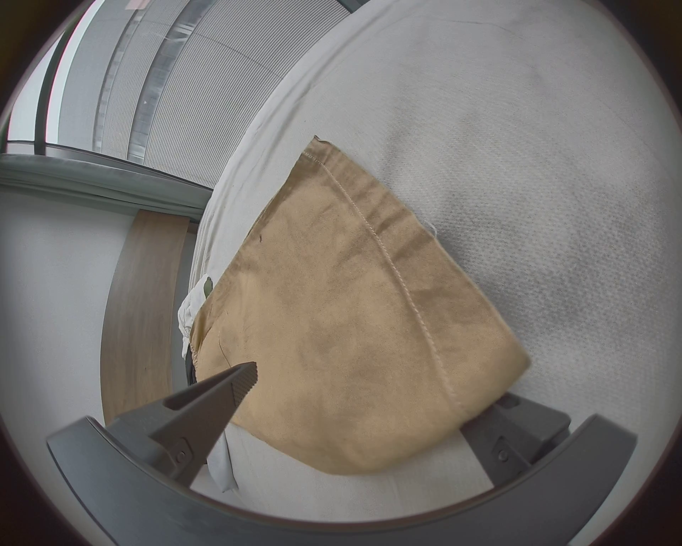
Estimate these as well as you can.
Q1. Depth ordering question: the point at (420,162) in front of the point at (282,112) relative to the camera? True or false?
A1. True.

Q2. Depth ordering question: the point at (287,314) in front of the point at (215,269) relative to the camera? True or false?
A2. True.

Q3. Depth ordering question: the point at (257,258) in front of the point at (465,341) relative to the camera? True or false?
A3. False.

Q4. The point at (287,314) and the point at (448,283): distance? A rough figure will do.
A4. 11 centimetres.

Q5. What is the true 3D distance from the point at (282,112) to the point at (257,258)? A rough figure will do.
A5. 34 centimetres.

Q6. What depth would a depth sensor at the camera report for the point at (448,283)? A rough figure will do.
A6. 7 centimetres.

